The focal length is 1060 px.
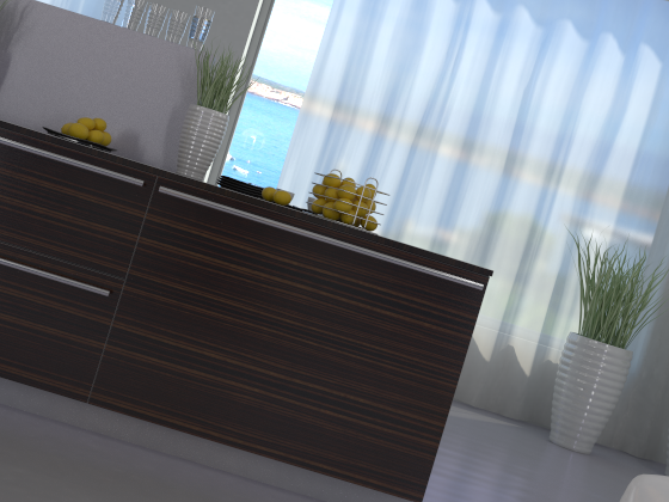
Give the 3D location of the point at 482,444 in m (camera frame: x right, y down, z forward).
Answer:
(0.75, 0.98, 5.48)

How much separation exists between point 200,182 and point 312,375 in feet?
2.29

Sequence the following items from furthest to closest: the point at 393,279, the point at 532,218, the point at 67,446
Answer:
the point at 532,218 → the point at 393,279 → the point at 67,446

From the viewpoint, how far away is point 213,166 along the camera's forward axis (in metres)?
6.87

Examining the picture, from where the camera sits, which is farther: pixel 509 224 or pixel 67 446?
pixel 509 224

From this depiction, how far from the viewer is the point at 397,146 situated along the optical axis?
675 cm

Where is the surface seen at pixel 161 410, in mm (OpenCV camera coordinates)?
(-537, 494, 3316)

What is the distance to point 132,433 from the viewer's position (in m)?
3.37

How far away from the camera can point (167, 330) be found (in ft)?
10.9

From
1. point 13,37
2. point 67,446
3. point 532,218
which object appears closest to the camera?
point 67,446

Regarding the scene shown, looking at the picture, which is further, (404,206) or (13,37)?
(404,206)

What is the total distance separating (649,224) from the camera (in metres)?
6.82

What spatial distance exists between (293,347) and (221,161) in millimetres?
3708

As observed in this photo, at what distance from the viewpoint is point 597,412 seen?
619 cm

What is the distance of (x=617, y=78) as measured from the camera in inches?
265

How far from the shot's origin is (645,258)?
6.17 meters

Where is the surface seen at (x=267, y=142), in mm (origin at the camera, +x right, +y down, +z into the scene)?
(-442, -708, 6903)

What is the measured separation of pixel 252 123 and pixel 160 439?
3.80 metres

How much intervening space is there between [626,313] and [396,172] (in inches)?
64.6

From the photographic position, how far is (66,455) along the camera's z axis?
9.89 feet

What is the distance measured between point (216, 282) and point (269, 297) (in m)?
0.17

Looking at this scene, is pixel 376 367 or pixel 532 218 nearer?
pixel 376 367

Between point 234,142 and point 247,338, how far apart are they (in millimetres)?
3732
